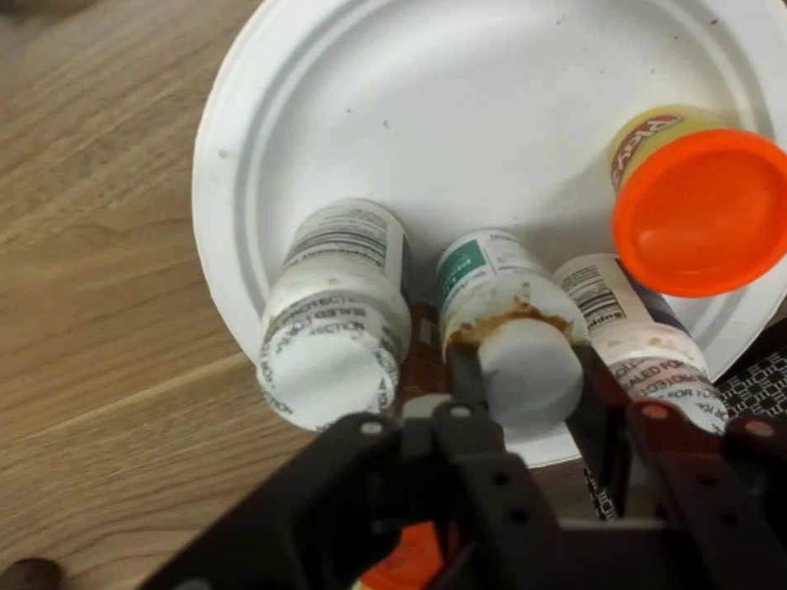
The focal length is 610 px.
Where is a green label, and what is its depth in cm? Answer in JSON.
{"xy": [463, 260], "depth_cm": 20.1}
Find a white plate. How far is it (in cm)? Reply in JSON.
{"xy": [437, 106], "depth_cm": 21.2}
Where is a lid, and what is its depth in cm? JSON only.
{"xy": [710, 200], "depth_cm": 17.4}
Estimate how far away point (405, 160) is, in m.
0.223
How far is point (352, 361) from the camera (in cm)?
16.6
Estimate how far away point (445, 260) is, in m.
0.216
